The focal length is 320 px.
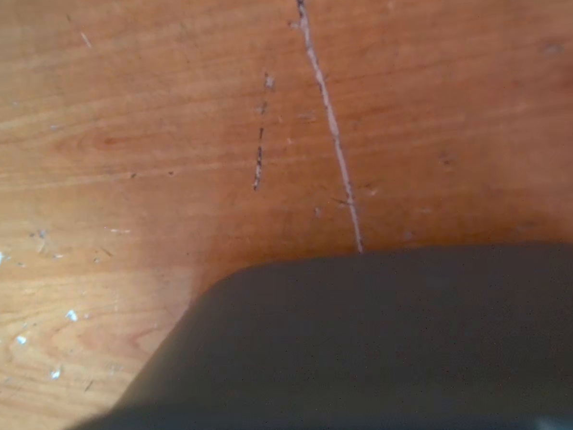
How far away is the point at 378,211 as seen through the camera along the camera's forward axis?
3.71 inches

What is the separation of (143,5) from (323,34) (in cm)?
5.0

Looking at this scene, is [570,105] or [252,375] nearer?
[252,375]

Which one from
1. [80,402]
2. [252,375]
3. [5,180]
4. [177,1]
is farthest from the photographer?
[80,402]

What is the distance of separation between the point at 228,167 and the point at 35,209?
7.0 centimetres

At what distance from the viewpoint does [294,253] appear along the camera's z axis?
0.101 meters

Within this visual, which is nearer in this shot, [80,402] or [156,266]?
[156,266]

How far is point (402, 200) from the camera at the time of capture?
0.093m

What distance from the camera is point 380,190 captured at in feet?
0.303

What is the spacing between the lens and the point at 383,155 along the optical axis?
0.293ft

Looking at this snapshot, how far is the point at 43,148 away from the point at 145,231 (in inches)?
1.62

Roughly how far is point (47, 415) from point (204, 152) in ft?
0.413

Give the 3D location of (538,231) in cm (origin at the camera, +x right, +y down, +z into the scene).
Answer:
(6.7, 0.3, 9.2)

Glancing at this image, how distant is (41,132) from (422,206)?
117 millimetres

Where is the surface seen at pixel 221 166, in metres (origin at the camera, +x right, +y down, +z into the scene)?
(-0.020, -0.014, 0.094)

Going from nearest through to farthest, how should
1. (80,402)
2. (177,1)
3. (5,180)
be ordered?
(177,1)
(5,180)
(80,402)

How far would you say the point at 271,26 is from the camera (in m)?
0.081

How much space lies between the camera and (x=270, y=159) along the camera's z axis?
92 mm

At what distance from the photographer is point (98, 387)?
125 mm

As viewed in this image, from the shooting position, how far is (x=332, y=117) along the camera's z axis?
8.7cm

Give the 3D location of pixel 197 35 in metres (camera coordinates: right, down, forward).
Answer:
(-0.025, -0.046, 0.083)
